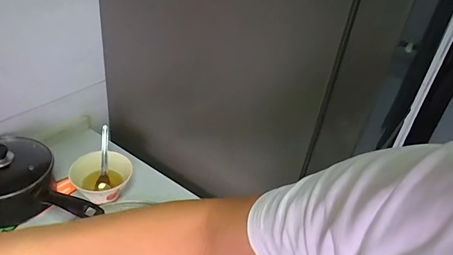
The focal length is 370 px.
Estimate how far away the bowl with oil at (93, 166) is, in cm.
79.4
